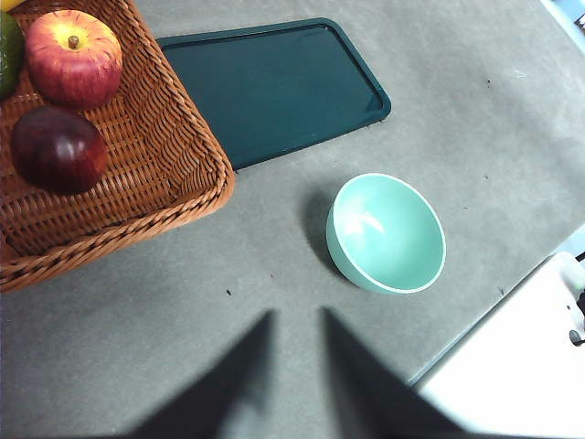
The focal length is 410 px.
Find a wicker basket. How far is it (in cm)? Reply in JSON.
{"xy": [174, 147], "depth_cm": 35.6}
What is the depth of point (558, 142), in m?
0.67
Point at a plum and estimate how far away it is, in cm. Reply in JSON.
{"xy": [57, 149], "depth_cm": 28.0}
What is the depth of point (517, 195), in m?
0.57
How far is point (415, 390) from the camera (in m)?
0.08
